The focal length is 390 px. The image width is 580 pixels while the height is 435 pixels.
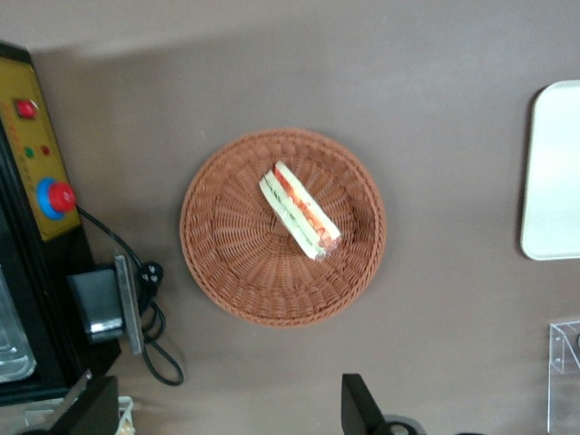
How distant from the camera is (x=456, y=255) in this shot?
62.0 centimetres

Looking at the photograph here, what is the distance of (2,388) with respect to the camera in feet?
1.740

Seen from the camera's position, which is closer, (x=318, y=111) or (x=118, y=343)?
(x=318, y=111)

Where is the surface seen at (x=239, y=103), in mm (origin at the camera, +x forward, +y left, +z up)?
(564, 73, 163)

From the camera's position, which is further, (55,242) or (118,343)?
(118,343)

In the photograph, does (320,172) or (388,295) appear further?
(388,295)

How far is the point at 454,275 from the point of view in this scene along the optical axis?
2.060 feet

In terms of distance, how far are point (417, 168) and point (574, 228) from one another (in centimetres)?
26.6

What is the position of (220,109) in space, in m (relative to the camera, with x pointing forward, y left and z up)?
(0.566, 0.101, 0.157)

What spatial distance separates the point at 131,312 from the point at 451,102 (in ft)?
1.804

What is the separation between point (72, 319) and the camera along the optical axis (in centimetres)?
53.8

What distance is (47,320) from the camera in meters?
0.502

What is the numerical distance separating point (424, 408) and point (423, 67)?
567 mm

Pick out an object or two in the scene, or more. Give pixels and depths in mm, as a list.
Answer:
- basket (228, 252): 600 mm
- sandwich (299, 210): 506 mm

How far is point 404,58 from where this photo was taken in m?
0.552

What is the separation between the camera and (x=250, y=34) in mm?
543

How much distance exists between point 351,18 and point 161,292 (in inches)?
19.80

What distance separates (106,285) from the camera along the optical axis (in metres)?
0.561
